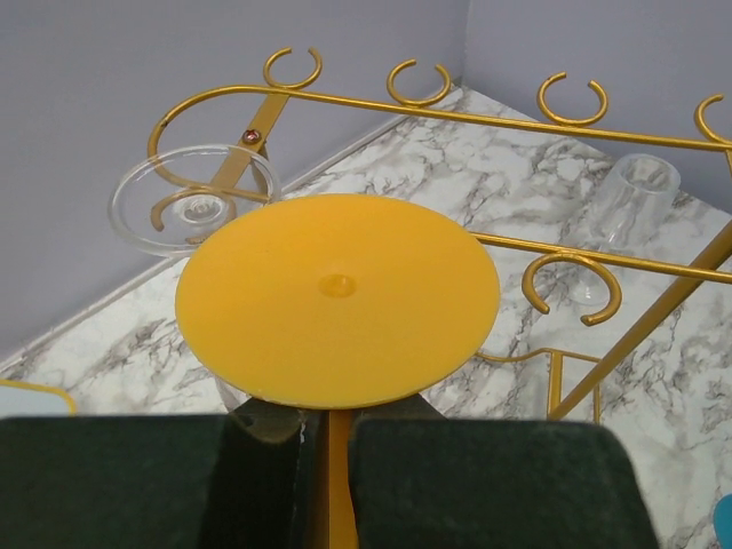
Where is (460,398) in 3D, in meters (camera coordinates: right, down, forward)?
(0.098, 0.128, 0.484)

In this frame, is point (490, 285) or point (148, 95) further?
point (148, 95)

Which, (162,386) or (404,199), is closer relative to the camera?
(162,386)

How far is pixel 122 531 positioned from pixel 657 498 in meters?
0.52

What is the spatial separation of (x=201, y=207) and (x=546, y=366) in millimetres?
430

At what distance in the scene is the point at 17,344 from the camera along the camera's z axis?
539mm

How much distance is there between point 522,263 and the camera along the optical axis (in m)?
0.59

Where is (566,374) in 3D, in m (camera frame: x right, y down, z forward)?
(0.218, 0.105, 0.495)

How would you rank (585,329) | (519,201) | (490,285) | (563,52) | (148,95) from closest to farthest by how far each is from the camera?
(490,285), (148,95), (585,329), (519,201), (563,52)

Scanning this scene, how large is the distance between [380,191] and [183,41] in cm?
32.3

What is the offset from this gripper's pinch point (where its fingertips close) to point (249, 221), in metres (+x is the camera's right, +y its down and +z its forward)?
(-0.025, -0.034, -0.030)

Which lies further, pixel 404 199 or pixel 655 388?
pixel 404 199

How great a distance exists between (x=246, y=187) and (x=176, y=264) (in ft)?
1.51

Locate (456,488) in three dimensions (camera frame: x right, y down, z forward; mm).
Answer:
(6, 14, 31)

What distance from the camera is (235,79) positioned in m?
0.54

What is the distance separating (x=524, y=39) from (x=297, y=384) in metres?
0.84

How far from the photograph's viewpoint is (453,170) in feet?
2.31

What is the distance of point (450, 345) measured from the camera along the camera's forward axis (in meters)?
0.09

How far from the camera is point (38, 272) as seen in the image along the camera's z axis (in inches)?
19.92

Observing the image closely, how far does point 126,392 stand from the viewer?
50.1cm

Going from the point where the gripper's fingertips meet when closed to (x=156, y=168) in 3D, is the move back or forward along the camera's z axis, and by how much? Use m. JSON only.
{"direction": "forward", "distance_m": 0.056}

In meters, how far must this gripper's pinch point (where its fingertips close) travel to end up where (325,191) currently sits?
0.56

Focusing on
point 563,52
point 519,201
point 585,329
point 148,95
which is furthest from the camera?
point 563,52

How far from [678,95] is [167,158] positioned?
2.328ft

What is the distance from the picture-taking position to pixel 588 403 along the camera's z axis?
47.5cm

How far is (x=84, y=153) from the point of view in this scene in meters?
0.47

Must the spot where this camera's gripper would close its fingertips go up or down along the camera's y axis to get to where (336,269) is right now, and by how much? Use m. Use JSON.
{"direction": "up", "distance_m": 0.021}
